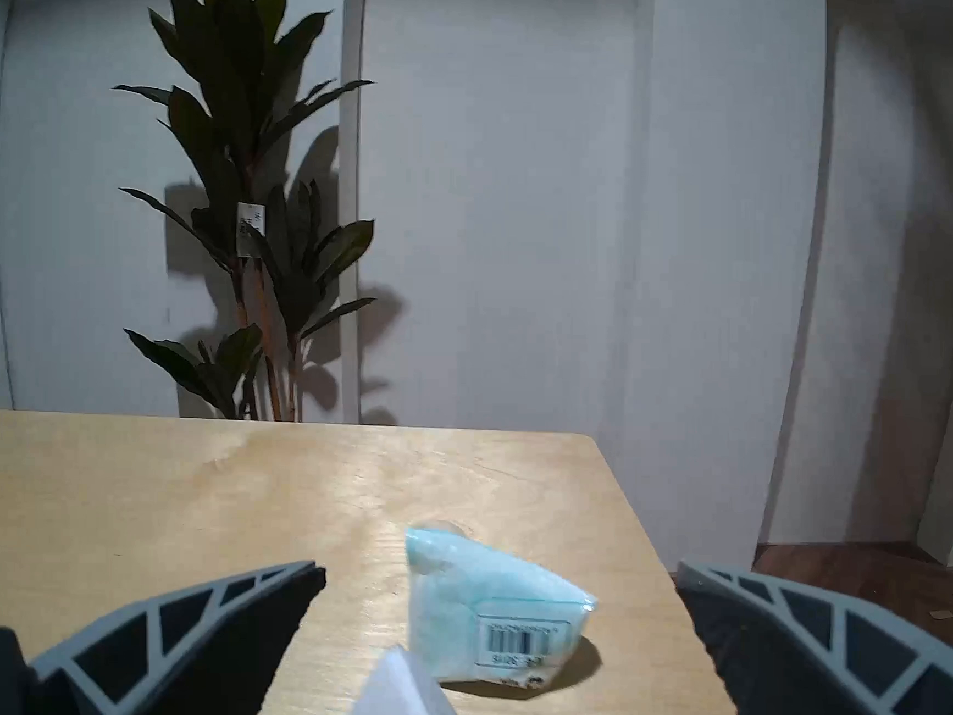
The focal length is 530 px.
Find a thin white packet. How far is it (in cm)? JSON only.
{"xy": [496, 616], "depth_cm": 21.7}
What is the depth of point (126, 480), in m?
0.408
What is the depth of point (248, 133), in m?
1.093
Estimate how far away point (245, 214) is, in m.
1.159
